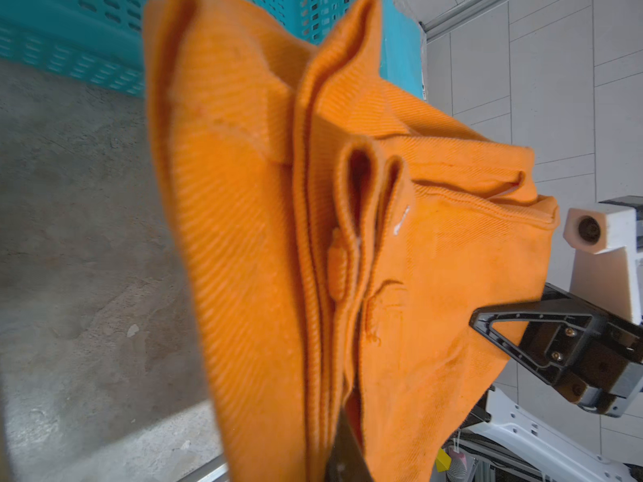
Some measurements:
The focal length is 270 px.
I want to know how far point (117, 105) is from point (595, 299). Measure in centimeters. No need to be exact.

42 cm

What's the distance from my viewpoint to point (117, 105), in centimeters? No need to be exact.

20 cm

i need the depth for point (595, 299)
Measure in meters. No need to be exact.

0.24 m

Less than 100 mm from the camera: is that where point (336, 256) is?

Yes

